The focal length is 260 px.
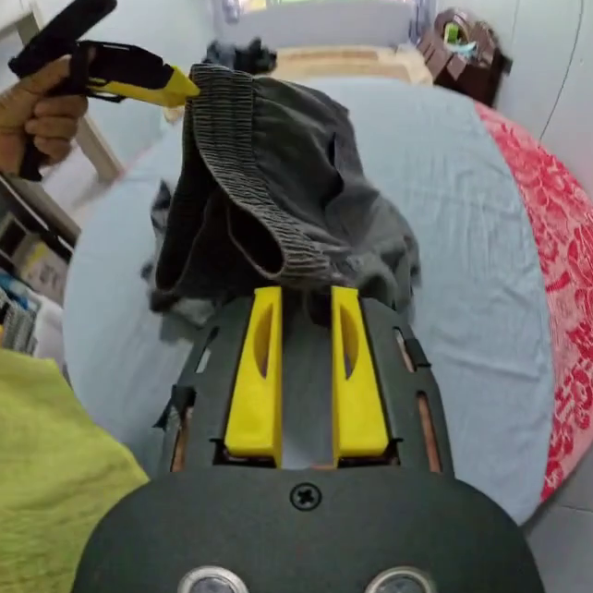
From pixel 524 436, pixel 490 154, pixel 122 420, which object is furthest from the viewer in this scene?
pixel 490 154

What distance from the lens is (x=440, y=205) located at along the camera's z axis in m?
0.67

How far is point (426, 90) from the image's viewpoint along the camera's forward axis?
1084 mm

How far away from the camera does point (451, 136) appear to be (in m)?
0.84

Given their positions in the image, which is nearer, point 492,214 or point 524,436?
point 524,436

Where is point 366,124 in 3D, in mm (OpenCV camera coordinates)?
(281, -722, 921)

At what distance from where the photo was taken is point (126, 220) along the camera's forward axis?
85.5cm

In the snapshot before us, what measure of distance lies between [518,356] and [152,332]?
2.940ft

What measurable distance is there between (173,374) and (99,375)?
26.9 cm

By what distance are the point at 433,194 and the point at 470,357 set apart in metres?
0.50

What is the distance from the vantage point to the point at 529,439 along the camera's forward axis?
35.9 centimetres

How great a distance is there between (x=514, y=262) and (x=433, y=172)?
401mm

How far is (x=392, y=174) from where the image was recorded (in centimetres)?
75.3

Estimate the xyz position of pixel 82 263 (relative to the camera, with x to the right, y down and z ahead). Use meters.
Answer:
(-0.832, -0.131, 0.806)

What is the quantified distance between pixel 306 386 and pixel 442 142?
3.341ft

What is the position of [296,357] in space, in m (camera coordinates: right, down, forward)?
(0.000, 0.126, 0.532)

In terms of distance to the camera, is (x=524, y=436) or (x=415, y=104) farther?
(x=415, y=104)

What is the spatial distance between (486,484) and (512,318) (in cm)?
38.4

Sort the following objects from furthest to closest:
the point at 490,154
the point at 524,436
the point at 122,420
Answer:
1. the point at 490,154
2. the point at 122,420
3. the point at 524,436

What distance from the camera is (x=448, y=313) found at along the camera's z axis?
20.48 inches

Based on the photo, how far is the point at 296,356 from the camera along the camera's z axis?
21.00 inches

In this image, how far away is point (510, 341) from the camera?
46.3 cm

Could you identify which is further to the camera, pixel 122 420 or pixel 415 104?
pixel 415 104
